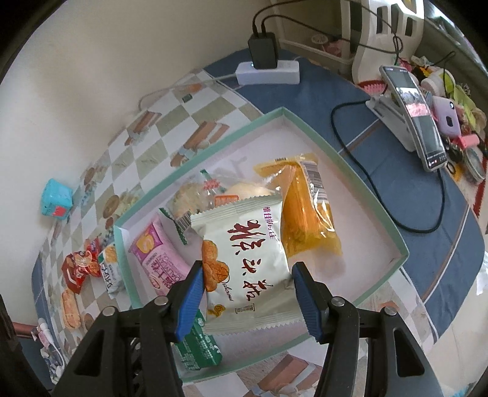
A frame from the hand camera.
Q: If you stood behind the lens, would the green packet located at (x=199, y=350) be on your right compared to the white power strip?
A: No
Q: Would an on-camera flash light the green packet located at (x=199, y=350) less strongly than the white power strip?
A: No
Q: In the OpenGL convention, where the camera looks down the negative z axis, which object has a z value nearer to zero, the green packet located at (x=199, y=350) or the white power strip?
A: The green packet
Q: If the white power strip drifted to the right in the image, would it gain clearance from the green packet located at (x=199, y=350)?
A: Yes
